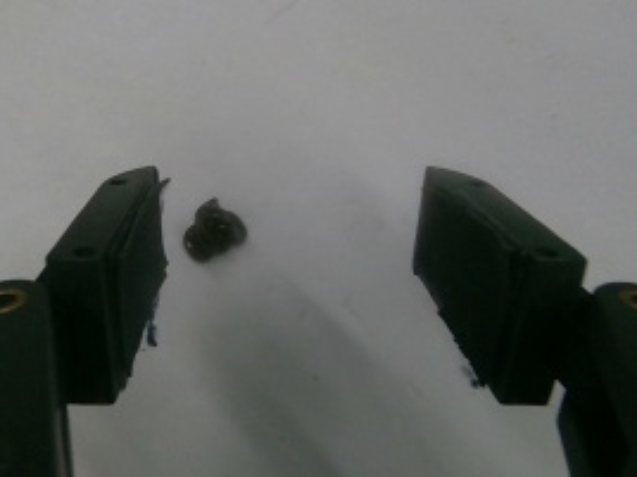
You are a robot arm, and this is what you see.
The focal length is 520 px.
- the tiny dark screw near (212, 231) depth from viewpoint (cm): 13.6
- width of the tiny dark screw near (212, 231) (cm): 1.6
